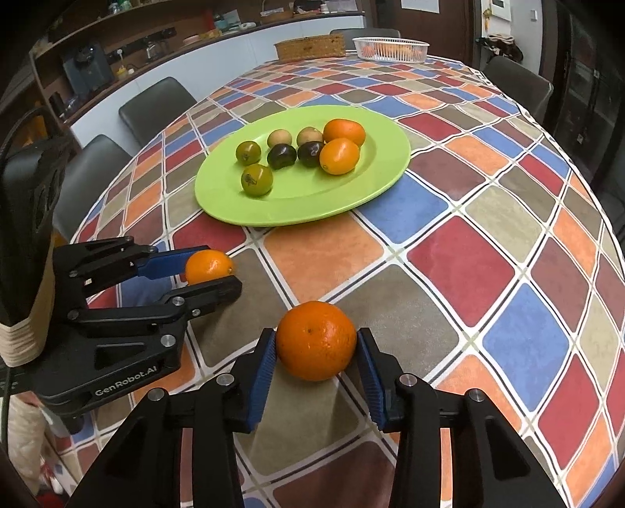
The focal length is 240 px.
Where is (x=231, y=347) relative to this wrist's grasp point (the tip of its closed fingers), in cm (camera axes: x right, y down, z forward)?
(-5.5, 1.3, 1.2)

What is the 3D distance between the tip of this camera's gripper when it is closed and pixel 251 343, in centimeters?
4.3

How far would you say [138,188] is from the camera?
0.967 ft

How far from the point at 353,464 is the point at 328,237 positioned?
0.487 ft

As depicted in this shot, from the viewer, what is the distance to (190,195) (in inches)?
9.39

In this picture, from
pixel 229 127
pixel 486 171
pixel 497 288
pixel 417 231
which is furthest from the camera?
pixel 229 127

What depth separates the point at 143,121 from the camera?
2.234 ft

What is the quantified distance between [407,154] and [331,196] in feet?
0.27

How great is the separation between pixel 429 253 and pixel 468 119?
0.28m

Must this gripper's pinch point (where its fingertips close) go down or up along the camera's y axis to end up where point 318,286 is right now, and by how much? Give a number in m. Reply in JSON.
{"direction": "up", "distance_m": 0.026}

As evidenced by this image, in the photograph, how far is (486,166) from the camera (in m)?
0.20

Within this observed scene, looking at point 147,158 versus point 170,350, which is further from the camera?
point 147,158

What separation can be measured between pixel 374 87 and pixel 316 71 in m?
0.25

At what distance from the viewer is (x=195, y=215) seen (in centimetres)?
21.6

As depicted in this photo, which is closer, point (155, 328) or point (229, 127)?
point (155, 328)

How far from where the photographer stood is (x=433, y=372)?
0.12 metres

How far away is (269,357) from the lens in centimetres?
9.9

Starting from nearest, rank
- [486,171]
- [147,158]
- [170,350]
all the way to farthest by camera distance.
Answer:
[170,350] → [486,171] → [147,158]

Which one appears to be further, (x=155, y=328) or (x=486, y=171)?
(x=486, y=171)

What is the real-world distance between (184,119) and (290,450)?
672 mm

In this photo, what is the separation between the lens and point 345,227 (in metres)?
0.18

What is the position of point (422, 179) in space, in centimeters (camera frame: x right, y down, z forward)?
(9.7, -8.1, 19.4)

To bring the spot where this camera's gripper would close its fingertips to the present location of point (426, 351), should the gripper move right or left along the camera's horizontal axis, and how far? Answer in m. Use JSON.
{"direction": "right", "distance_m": 0.062}

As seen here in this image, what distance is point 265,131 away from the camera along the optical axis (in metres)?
0.26

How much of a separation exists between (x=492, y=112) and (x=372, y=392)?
0.49 m

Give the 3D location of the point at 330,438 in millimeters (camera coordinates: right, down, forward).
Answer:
(8, 90, 105)

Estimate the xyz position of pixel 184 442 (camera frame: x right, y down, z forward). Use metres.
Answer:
(-0.085, 0.111, 0.107)
